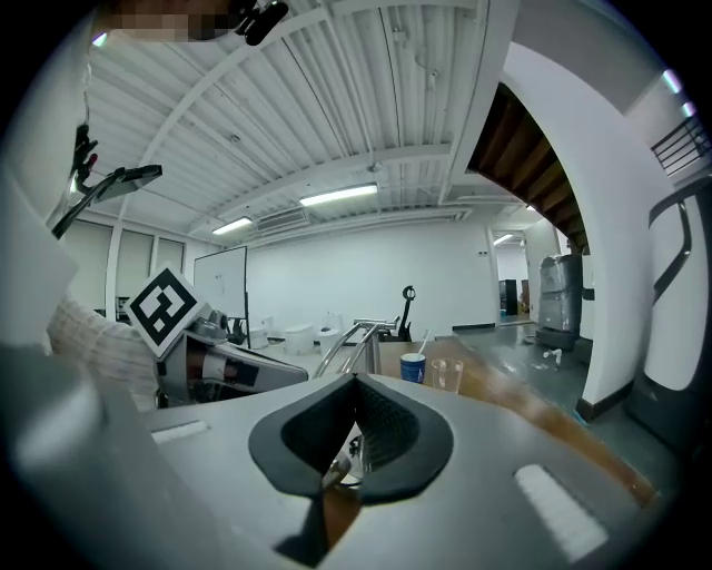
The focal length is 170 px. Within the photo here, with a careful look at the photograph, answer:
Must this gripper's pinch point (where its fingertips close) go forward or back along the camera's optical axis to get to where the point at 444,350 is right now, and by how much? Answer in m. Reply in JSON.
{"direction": "forward", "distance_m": 0.662}

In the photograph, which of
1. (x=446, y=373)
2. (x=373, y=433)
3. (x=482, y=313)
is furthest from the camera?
(x=482, y=313)

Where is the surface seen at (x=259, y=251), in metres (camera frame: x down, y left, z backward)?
(-0.873, 2.388, -3.750)

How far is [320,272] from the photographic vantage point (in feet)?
11.238

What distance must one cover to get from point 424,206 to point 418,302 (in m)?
1.875

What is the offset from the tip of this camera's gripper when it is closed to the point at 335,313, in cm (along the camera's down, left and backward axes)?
(48.8, 42.5, -322.2)

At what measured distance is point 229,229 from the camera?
2.816 m

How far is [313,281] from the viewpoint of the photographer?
344.5 cm

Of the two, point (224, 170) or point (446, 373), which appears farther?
point (224, 170)

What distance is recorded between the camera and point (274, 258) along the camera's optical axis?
3.655m

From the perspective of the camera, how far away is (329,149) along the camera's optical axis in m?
1.756

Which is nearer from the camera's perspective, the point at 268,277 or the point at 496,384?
the point at 496,384

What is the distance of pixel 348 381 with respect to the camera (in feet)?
0.309

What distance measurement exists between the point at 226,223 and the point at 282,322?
8.214 feet

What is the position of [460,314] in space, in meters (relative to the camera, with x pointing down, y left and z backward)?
(0.534, -1.965, -2.887)

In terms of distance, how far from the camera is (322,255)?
3441mm

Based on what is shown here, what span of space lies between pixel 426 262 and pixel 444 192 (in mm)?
1294

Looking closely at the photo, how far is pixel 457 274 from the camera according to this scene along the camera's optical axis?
2930mm

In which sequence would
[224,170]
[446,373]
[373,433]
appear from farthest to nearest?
[224,170] > [446,373] > [373,433]

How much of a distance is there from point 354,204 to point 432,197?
4.834 feet

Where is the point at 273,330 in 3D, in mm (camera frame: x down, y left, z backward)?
(1008, 1935, -3583)

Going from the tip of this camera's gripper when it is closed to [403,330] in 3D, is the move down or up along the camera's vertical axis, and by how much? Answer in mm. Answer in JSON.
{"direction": "down", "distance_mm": 480}

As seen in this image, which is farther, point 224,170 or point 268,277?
point 268,277

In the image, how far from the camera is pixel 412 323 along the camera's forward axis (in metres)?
3.051

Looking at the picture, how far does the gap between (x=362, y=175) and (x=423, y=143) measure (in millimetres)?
967

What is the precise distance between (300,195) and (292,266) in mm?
1549

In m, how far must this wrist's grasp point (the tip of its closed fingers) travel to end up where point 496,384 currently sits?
0.574
